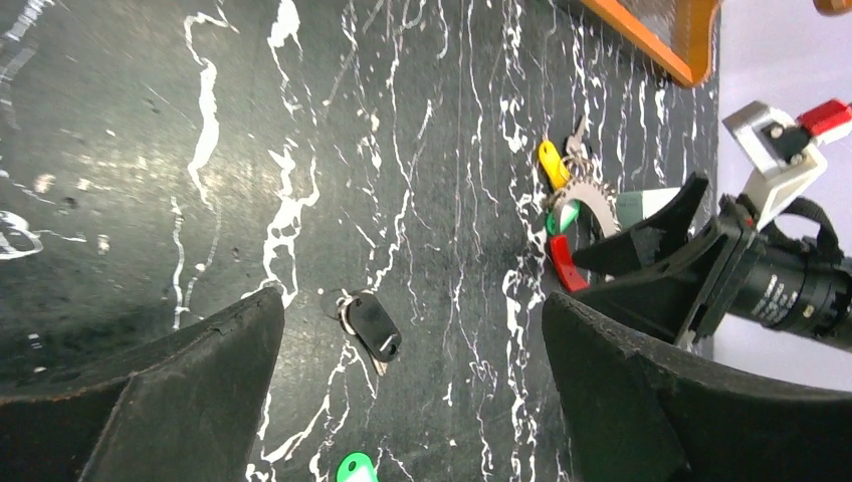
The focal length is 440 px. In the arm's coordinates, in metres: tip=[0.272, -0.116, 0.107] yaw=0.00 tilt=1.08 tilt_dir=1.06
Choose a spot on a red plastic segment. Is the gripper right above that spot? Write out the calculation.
Red plastic segment: pixel (560, 246)
Going straight down, the gripper lands at: (288, 280)
Error right in the image ≈ 0.239 m
Error up in the image ≈ 0.016 m
Image right, in the arm's axes = (cos(yaw), sin(yaw)) = (cos(0.00), sin(0.00)) = (1.000, 0.000)
Image up, in the arm's axes = (-sin(yaw), cos(yaw)) = (0.000, 1.000)
Move = error right · image right + error up · image up = 0.239 · (1.000, 0.000) + 0.016 · (0.000, 1.000) = (0.239, 0.016) m
Target = tip + move = (0.272, -0.116) + (0.239, 0.016) = (0.511, -0.100) m
Distance to move = √(0.239² + 0.016²) = 0.240 m
Lined up (within 0.02 m)? 0.240 ≥ 0.02, so no
